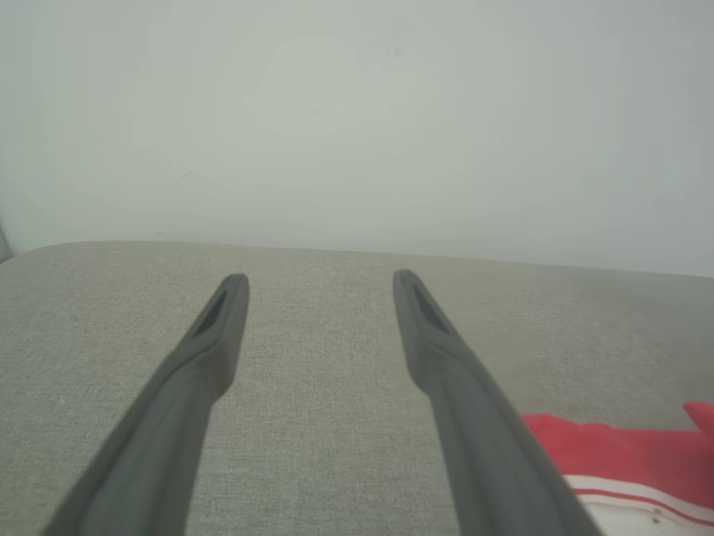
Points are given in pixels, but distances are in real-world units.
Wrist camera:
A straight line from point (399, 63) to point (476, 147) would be 18.5 centimeters long.
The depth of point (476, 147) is 60.9 centimeters.
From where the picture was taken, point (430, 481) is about 23.2 centimeters away.
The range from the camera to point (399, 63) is 53.7 centimeters.
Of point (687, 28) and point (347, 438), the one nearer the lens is point (347, 438).
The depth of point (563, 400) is 29.9 centimeters.
